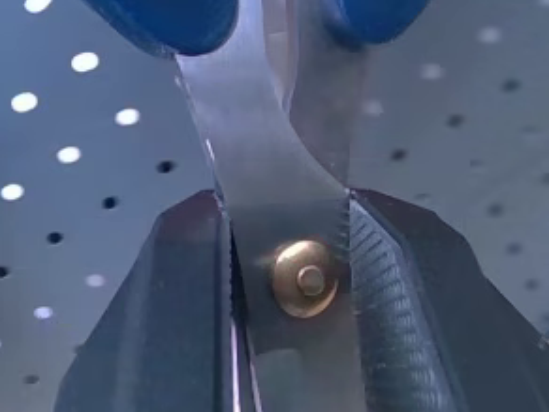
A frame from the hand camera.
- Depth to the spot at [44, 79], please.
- Approximately 8.6 in
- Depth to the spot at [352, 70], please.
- Approximately 3.7 in
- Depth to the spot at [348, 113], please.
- Approximately 3.8 in
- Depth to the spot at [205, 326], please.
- Approximately 2.7 in
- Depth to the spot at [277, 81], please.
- Approximately 3.6 in
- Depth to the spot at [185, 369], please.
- Approximately 2.6 in
